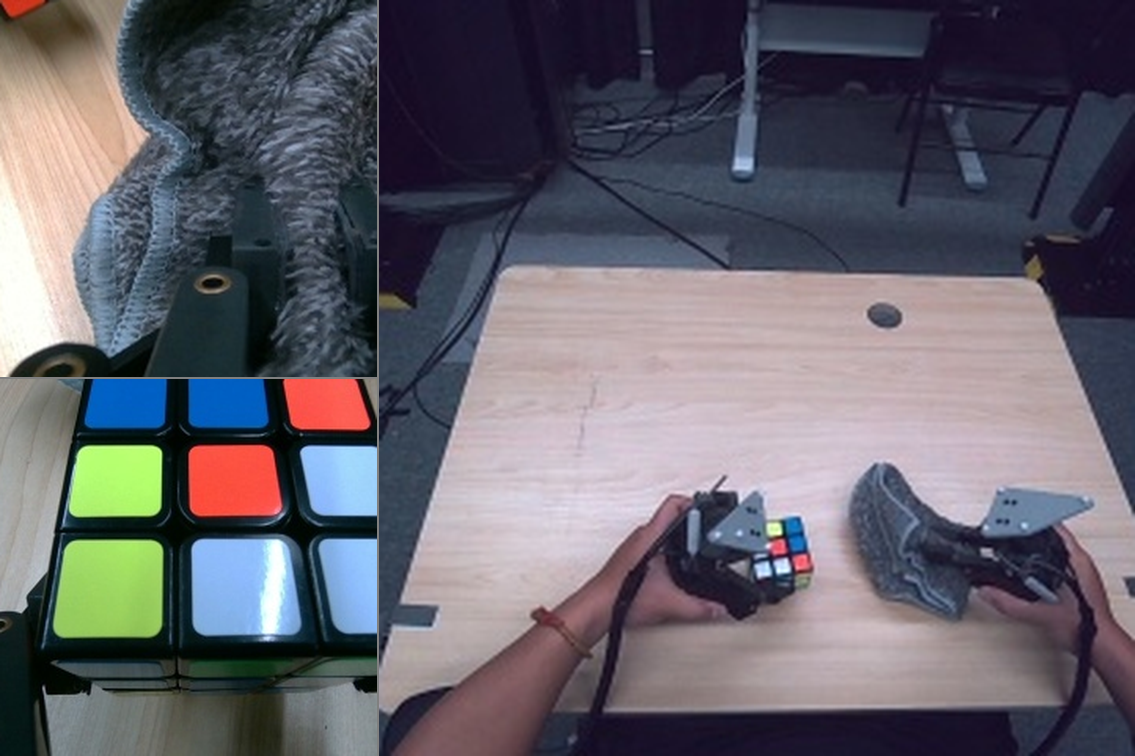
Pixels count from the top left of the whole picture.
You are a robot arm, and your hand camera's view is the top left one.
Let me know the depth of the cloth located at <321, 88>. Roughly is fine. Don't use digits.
nine centimetres

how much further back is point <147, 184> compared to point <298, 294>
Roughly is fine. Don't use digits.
three centimetres

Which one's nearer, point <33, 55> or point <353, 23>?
point <353, 23>

